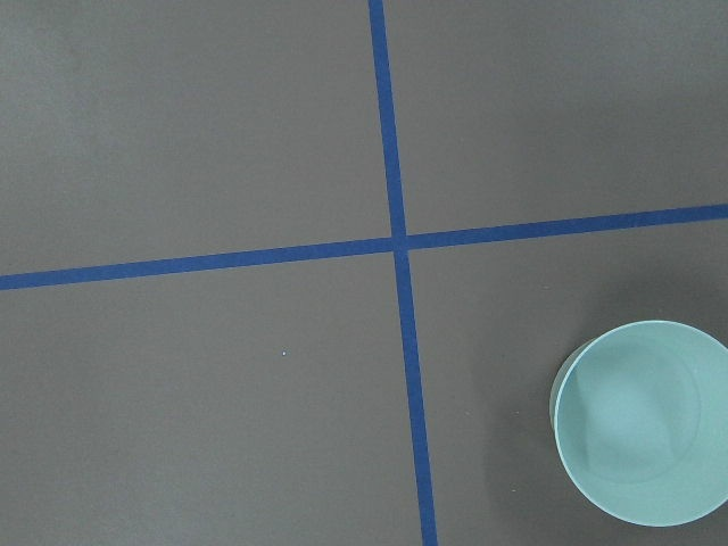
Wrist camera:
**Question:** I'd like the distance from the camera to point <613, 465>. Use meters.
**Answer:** 0.351

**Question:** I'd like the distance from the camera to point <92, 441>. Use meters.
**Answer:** 0.364

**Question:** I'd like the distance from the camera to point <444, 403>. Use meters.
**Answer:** 0.358

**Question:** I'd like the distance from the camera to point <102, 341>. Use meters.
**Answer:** 0.365

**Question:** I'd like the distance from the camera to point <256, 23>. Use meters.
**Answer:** 0.367

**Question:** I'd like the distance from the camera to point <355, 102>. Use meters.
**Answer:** 0.364

